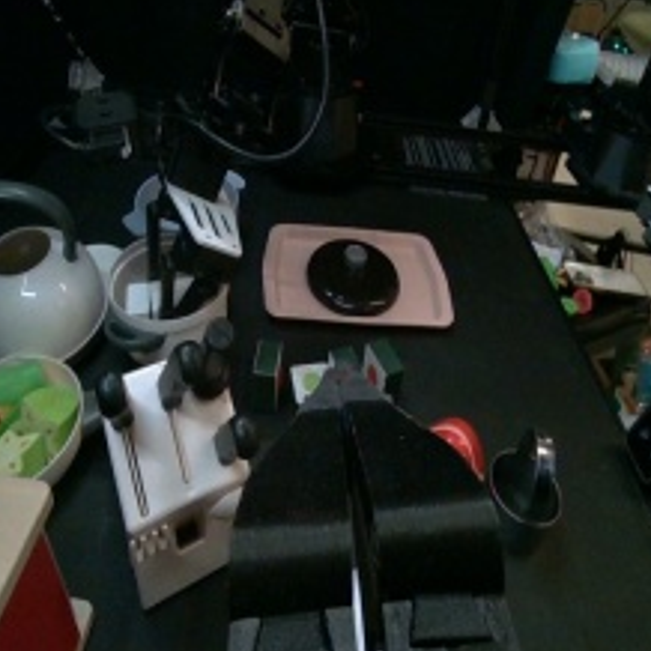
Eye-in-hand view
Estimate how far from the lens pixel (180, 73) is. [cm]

89.5

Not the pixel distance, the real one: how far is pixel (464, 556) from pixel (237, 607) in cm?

3.1

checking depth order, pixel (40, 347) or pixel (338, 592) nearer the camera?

pixel (338, 592)

